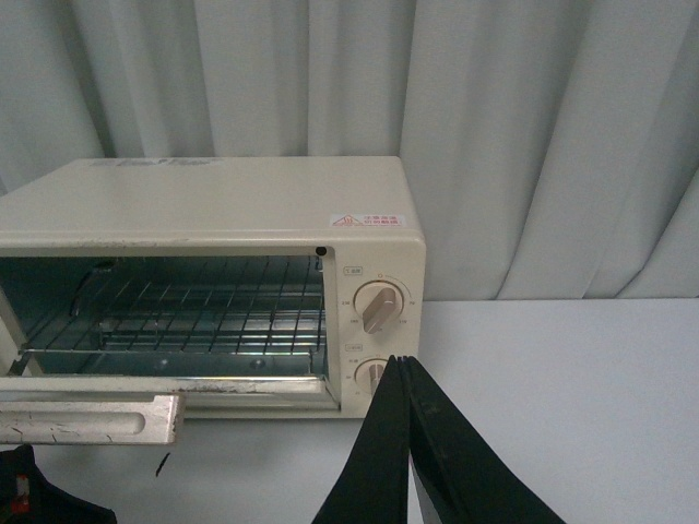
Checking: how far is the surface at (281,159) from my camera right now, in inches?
Close to 17.9 inches.
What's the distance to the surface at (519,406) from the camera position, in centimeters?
Roughly 43.0 centimeters from the viewpoint.
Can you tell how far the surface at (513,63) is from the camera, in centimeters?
It's roughly 41.9 centimeters from the lens.
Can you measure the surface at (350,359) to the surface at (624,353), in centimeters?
approx 35.1 centimeters
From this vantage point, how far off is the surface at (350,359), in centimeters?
The depth is 34.5 centimeters.
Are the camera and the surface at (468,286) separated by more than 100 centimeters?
nope
